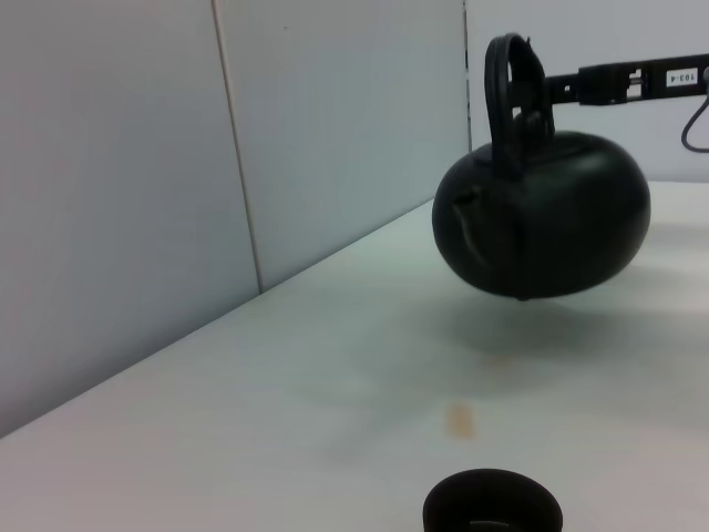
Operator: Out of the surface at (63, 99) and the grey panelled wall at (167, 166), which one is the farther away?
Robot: The grey panelled wall at (167, 166).
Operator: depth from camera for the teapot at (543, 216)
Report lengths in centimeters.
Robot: 34.4 cm.
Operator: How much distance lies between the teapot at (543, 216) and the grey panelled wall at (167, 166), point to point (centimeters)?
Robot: 27.4 cm.
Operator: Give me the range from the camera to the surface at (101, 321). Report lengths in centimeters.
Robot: 46.2 cm.
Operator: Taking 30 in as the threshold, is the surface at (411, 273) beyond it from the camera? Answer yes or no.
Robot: No.
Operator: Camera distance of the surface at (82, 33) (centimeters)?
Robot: 42.3 cm.
